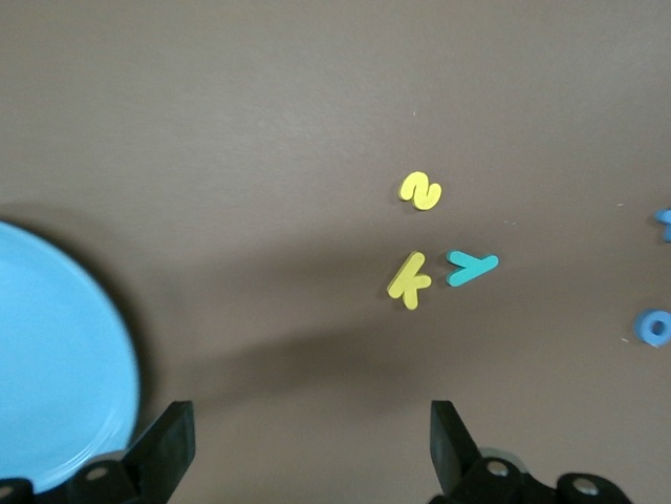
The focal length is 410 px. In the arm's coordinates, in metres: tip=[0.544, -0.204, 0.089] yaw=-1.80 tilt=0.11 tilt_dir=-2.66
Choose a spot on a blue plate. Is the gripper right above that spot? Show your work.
Blue plate: pixel (68, 364)
Where the gripper would land: (311, 325)
Gap right in the image ≈ -0.149 m
Gap up in the image ≈ -0.015 m
Image right, in the arm's axes = (cos(yaw), sin(yaw)) = (cos(-1.80), sin(-1.80)) = (-0.227, -0.974)
Image up, in the arm's axes = (-sin(yaw), cos(yaw)) = (0.974, -0.227)
Move = gap right × image right + gap up × image up = -0.149 × (-0.227, -0.974) + (-0.015) × (0.974, -0.227) = (0.019, 0.149) m
Goal = tip + move = (0.544, -0.204) + (0.019, 0.149) = (0.563, -0.055) m
Distance to move = √(0.019² + 0.149²) = 0.150 m
Lined up (within 0.02 m)? 0.150 ≥ 0.02, so no
